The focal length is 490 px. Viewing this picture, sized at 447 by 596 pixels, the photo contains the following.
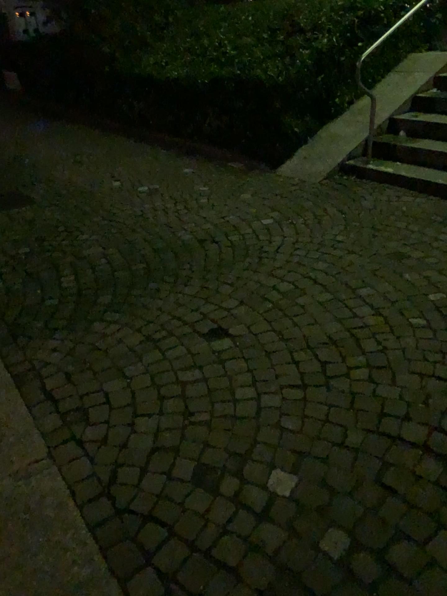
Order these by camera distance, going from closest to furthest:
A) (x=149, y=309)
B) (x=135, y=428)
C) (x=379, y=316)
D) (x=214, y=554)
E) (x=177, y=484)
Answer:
(x=214, y=554)
(x=177, y=484)
(x=135, y=428)
(x=379, y=316)
(x=149, y=309)

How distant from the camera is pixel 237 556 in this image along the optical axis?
141cm

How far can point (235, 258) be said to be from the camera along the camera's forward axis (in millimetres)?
3234

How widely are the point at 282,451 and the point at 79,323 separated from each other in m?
1.42

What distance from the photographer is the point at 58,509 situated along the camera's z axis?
1611mm

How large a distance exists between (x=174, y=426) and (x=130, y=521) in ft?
1.42

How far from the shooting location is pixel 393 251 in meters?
3.17

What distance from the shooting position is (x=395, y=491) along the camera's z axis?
1.58 m

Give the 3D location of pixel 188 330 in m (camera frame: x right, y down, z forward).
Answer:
(-0.17, 0.20, 2.52)

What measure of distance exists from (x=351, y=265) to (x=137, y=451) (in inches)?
70.6

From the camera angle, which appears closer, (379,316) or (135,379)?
(135,379)

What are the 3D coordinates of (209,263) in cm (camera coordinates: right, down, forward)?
(-8, -18, 319)

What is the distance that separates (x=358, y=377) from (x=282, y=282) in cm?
94

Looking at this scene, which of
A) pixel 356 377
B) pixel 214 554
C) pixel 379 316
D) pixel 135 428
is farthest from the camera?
pixel 379 316

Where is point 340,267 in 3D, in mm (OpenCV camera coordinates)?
(714, -144, 2992)

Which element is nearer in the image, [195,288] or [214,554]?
[214,554]

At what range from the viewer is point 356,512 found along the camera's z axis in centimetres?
153

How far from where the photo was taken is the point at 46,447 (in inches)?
73.7

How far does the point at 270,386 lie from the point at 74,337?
110cm

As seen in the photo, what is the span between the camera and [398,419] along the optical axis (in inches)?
73.1

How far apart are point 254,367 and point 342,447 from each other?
57 centimetres

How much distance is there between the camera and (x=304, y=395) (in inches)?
79.1

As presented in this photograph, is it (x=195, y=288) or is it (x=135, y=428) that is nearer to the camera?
(x=135, y=428)
